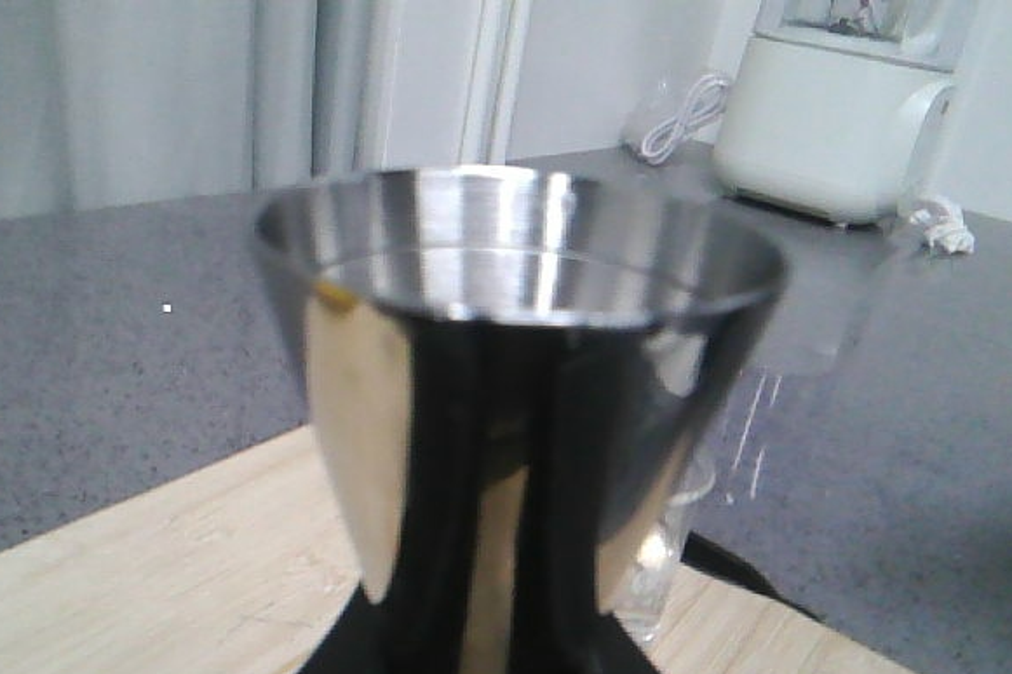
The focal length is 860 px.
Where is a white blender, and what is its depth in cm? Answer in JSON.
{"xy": [843, 91], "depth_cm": 84.3}
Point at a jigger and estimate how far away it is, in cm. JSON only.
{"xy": [521, 340], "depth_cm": 5.6}
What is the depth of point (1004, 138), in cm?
107.6
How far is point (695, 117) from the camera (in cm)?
105.2
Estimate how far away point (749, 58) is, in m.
0.91
